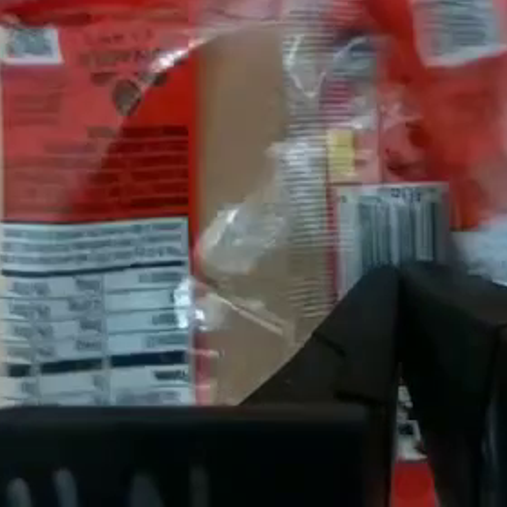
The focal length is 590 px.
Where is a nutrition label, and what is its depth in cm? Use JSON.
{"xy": [98, 315], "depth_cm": 11.5}
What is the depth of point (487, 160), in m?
0.118
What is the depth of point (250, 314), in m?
0.116
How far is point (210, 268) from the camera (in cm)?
11.7
